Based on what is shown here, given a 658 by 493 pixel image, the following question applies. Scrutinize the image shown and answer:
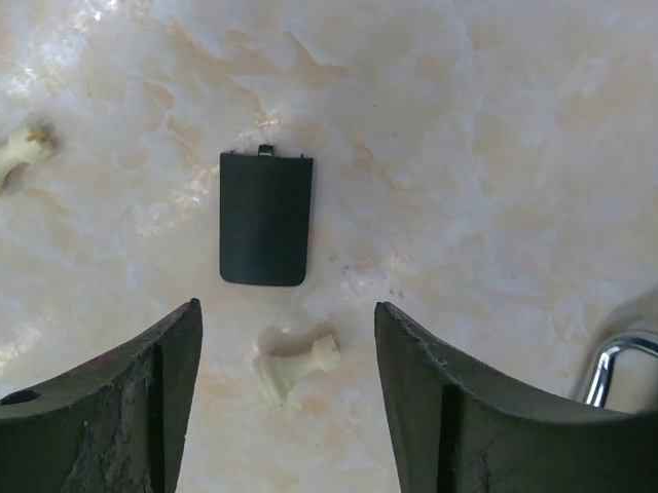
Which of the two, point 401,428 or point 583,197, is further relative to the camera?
point 583,197

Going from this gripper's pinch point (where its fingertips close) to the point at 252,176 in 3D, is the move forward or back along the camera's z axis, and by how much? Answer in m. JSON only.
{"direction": "forward", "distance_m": 0.034}

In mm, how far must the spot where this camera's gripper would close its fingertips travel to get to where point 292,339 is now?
64

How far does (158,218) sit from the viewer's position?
0.191 meters

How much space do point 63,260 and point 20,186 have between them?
3.7cm

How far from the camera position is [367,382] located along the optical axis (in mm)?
215

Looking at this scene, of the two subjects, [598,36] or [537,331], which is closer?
[598,36]

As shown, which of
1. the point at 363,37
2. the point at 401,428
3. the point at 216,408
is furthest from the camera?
the point at 216,408

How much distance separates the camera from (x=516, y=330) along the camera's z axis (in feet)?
0.686

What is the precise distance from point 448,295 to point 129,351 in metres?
0.146

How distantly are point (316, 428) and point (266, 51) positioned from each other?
6.94 inches

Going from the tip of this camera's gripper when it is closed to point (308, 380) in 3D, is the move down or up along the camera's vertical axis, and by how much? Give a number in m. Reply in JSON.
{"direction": "down", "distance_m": 0.043}

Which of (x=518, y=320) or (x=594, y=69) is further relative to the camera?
(x=518, y=320)

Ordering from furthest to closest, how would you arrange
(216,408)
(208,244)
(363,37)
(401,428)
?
(216,408)
(208,244)
(363,37)
(401,428)

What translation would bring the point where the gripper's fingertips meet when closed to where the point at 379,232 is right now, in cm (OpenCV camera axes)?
(3.6, -2.7, 4.7)

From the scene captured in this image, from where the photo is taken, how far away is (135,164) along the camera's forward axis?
0.605 ft

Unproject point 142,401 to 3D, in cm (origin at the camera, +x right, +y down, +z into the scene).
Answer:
(-3.8, 3.2, 8.8)

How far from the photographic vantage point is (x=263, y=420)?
0.221 m

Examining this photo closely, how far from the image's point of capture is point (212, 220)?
192 millimetres

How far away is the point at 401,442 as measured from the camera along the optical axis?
11.3cm

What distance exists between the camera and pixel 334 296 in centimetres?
20.3

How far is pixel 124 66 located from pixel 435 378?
0.166 meters

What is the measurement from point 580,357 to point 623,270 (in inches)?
1.76

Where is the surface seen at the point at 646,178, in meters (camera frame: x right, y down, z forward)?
(0.131, -0.028, 0.191)

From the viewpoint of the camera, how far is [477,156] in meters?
0.187

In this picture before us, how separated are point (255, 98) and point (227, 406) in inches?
5.78

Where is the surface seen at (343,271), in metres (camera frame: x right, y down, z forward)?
(0.006, 0.011, 0.200)
